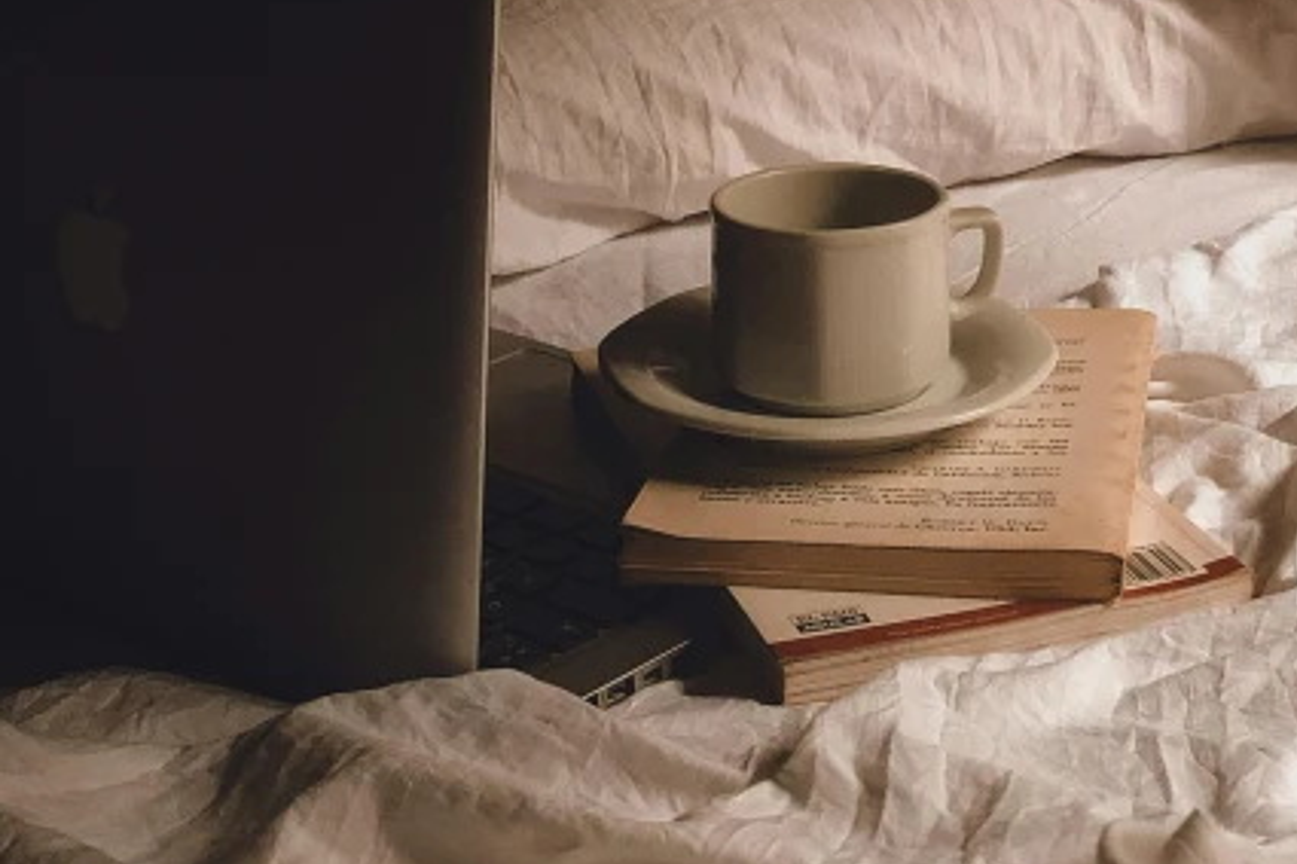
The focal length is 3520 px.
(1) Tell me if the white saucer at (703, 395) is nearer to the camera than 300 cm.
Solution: Yes
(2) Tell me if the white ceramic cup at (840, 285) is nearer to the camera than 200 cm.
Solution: Yes
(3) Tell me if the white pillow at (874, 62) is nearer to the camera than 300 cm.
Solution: Yes
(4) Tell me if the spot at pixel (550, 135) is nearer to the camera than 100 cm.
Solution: No
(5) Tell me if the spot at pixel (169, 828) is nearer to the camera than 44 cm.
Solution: No
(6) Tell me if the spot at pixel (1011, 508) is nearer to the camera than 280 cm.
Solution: Yes
